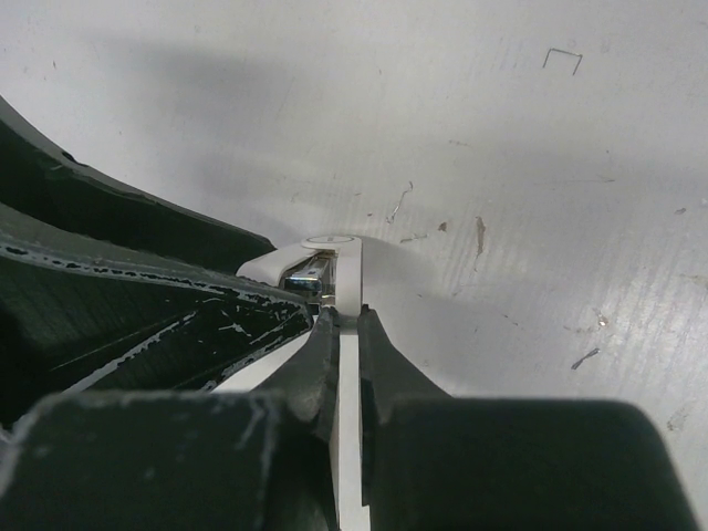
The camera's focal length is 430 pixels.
Is it the spot at 519,285 or the spot at 402,378 that's closer to the camera? Answer in JSON.
Answer: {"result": "spot at 402,378"}
Is it the spot at 415,151 or the spot at 104,428 that's closer to the camera? Answer in JSON.
Answer: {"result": "spot at 104,428"}
Is it the spot at 687,451 or the spot at 430,387 that's closer to the camera? Answer in JSON.
Answer: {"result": "spot at 430,387"}
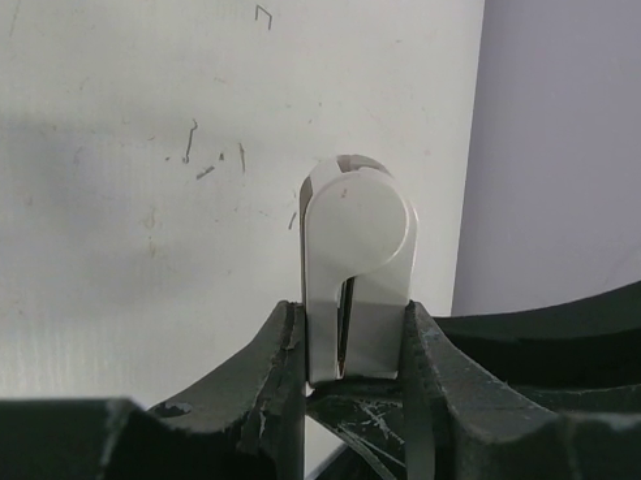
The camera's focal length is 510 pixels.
Is it the spot at 171,4 or the spot at 511,268 that's closer to the camera? Answer in JSON.
Answer: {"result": "spot at 171,4"}
Is it the spot at 14,350 or the spot at 296,133 that's closer to the camera? Answer in JSON.
Answer: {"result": "spot at 14,350"}
Is it the spot at 390,146 or the spot at 512,353 that's closer to the camera? Answer in JSON.
Answer: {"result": "spot at 512,353"}
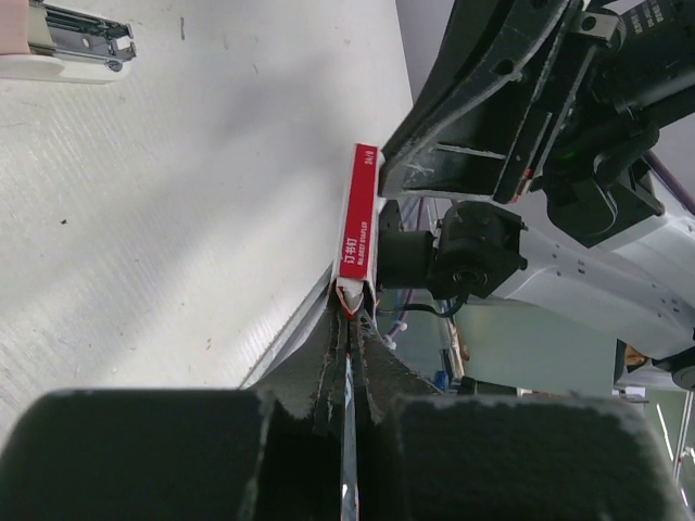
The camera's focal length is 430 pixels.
Is it the spot at 286,378 or the spot at 559,356 that's closer to the camera? Answer in JSON.
Answer: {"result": "spot at 286,378"}
Is it the spot at 590,377 or the spot at 492,54 that's closer to the camera? Answer in JSON.
Answer: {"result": "spot at 492,54"}
Is it the spot at 153,426 or the spot at 481,317 that's closer to the camera? Answer in JSON.
Answer: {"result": "spot at 153,426"}
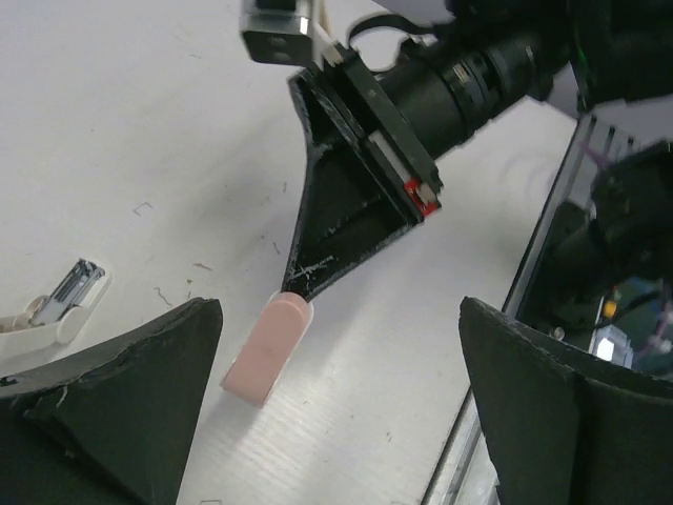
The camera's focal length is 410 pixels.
Is it the spot at 261,65 or the spot at 340,166 that's closer to the camera? Answer in JSON.
Answer: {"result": "spot at 340,166"}
Is it the spot at 330,57 or the spot at 466,290 that's closer to the camera? Answer in JSON.
Answer: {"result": "spot at 330,57"}
Is it the spot at 592,23 or the spot at 432,382 that's closer to the camera? Answer in JSON.
Answer: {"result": "spot at 592,23"}
